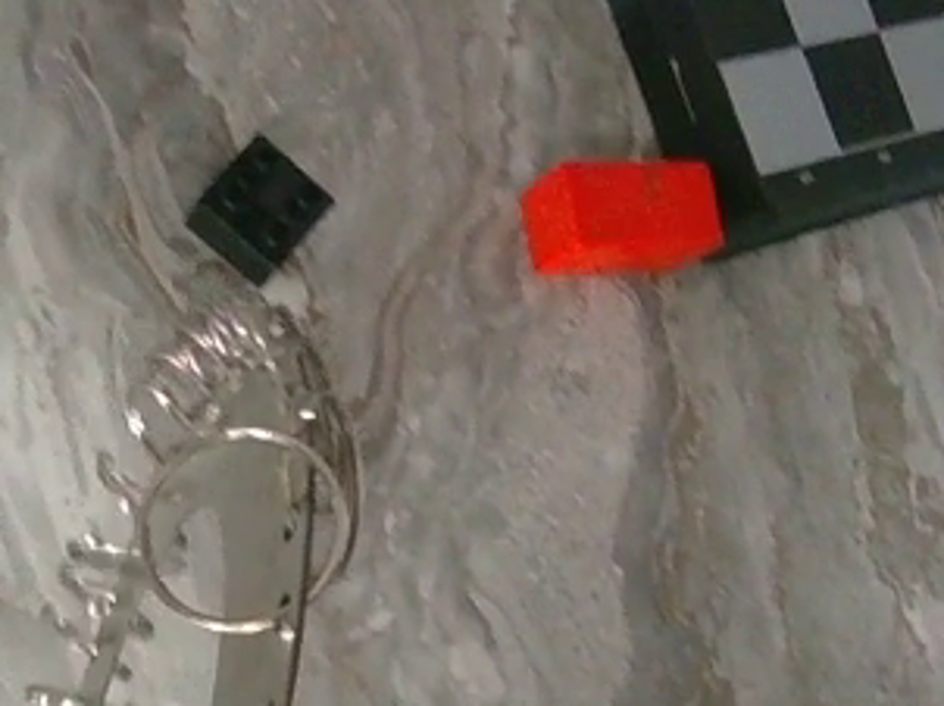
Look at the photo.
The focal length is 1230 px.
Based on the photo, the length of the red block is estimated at 2.7 inches.
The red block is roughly 1.4 inches across.
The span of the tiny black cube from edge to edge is 1.2 inches.
